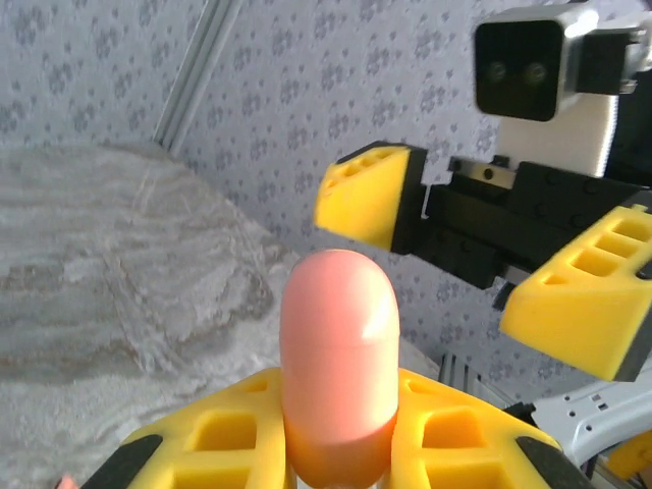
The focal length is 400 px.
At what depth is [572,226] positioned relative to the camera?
166mm

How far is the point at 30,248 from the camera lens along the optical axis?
0.441 meters

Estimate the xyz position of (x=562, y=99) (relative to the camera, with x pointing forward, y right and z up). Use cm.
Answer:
(16.0, 9.7, 5.9)

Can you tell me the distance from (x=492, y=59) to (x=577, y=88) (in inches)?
1.42

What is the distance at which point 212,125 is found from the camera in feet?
2.637

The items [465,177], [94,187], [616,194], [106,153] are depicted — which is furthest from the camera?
[106,153]

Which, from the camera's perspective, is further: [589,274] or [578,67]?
[578,67]

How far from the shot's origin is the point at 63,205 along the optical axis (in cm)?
52.2

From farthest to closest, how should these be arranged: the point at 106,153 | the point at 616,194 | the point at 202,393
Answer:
the point at 106,153
the point at 202,393
the point at 616,194

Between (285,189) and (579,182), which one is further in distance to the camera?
(285,189)

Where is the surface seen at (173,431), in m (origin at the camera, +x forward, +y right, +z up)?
(0.061, -0.023, -0.029)

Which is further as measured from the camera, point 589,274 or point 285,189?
point 285,189

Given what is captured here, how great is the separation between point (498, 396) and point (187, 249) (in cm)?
58.3

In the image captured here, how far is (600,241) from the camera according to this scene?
0.123 metres

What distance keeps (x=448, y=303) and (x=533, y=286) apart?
0.659 meters

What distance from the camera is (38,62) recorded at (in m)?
0.545

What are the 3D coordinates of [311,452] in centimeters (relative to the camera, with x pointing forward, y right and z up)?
(6.0, -0.2, -3.1)

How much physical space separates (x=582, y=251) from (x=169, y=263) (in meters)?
0.518

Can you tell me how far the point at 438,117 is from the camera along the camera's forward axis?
26.46 inches

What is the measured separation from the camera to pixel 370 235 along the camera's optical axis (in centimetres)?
20.9

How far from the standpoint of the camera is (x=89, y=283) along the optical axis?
17.59 inches

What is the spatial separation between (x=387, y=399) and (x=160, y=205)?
0.648m

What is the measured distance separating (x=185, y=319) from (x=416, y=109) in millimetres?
496
